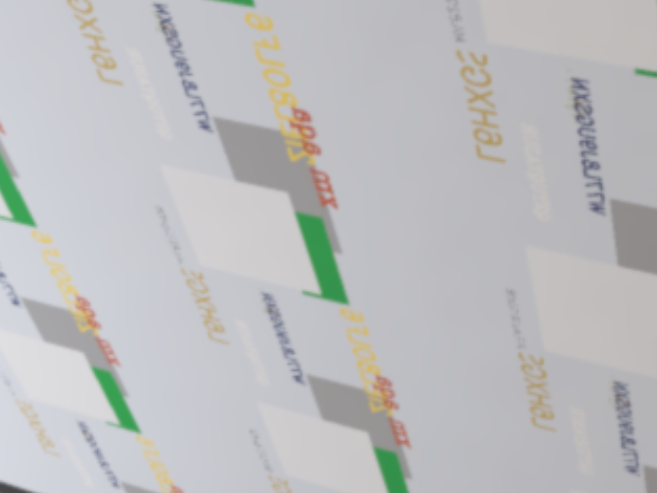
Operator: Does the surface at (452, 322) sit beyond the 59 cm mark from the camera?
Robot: no
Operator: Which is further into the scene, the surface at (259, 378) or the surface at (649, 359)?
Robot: the surface at (259, 378)
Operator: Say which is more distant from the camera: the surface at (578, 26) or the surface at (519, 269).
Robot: the surface at (519, 269)
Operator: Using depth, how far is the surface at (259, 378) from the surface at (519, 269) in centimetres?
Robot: 10.6 cm
